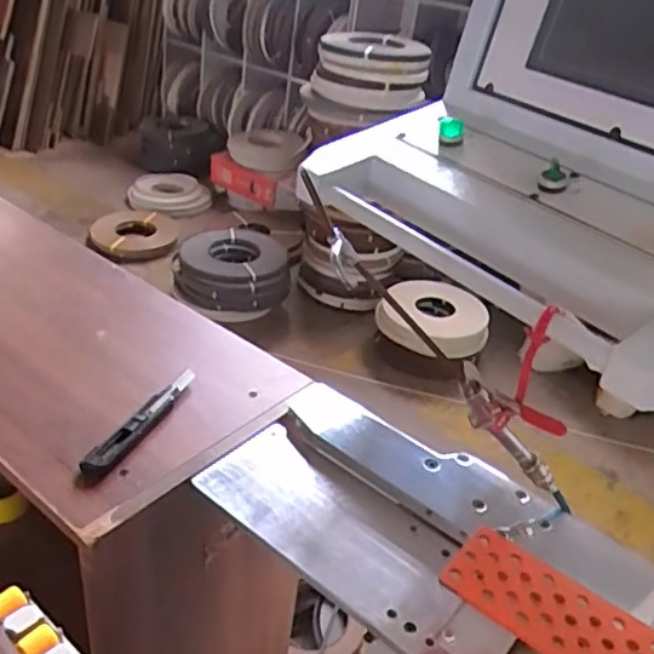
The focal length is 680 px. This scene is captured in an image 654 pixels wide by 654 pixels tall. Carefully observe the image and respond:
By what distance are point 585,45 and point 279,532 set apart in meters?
0.622

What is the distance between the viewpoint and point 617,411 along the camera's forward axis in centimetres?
258.7

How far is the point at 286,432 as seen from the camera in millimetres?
826

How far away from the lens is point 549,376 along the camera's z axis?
2.833 metres

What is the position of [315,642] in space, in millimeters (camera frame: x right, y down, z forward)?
(-27, 736, 1591)

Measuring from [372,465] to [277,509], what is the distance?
12.4cm

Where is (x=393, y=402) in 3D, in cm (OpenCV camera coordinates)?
(22.8, 26.1, 235.2)

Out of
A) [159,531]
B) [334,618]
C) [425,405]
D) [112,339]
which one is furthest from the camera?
[425,405]

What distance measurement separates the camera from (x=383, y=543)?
0.689m

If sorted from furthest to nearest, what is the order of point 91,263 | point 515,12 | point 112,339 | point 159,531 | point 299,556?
point 91,263
point 112,339
point 515,12
point 159,531
point 299,556

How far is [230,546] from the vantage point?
86.7 cm

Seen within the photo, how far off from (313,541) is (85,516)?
22.7cm

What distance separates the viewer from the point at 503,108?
848 millimetres

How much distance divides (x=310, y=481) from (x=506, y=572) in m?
0.245

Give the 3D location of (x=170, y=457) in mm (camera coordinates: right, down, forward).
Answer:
(-173, 144, 754)

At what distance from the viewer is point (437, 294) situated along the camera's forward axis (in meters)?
2.694

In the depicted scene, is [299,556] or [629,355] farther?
[299,556]

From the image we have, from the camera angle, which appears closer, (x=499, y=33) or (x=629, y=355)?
(x=629, y=355)

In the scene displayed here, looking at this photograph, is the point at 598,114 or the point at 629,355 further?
the point at 598,114

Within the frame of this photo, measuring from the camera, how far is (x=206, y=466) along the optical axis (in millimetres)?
745

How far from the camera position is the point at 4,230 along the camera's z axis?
1.278 metres

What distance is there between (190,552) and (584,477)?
1.955m

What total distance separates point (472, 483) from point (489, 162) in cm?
36.5
